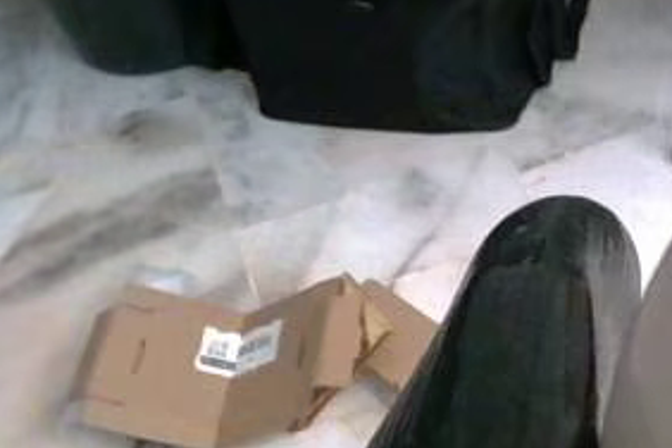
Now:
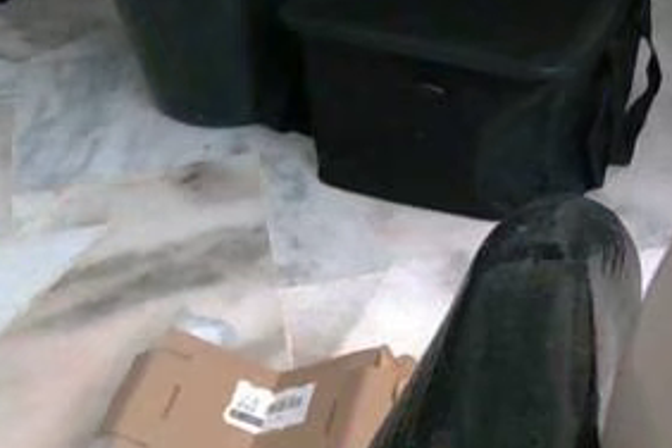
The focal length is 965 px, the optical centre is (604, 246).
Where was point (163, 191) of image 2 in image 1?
[103, 146]
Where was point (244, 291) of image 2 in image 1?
[199, 237]
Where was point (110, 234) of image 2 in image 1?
[55, 197]
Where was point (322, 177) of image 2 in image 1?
[264, 111]
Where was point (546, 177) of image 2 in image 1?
[492, 82]
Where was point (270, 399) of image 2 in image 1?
[239, 341]
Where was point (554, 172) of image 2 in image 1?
[498, 76]
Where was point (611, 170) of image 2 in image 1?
[557, 65]
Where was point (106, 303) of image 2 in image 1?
[60, 268]
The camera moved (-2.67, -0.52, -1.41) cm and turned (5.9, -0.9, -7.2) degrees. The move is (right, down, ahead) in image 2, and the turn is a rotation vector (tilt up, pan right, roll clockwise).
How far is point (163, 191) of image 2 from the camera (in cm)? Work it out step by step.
Same point in image 1: (103, 146)
Lens distortion: small
Corrected for the turn = (103, 146) rotated by (-5.9, 0.9, 7.2) degrees = (136, 186)
Parallax in x = 136 − 163 = -27 px
Pixels from centre = 136 − 604 = -468 px
Depth = (focal length × move right − pixels from centre × move ahead) ÷ parallax = (965 × (-2.67) − (-468) × (-1.41)) ÷ (-27) = (-2576.55 − 659.88) ÷ (-27) = -3236.43 ÷ (-27) = 119.9 cm
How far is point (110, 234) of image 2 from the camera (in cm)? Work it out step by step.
Same point in image 1: (55, 197)
Lens distortion: small
Corrected for the turn = (55, 197) rotated by (-5.9, 0.9, 7.2) degrees = (81, 229)
Parallax in x = 81 − 110 = -29 px
Pixels from centre = 81 − 604 = -523 px
Depth = (focal length × move right − pixels from centre × move ahead) ÷ parallax = (965 × (-2.67) − (-523) × (-1.41)) ÷ (-29) = (-2576.55 − 737.43) ÷ (-29) = -3313.98 ÷ (-29) = 114.3 cm
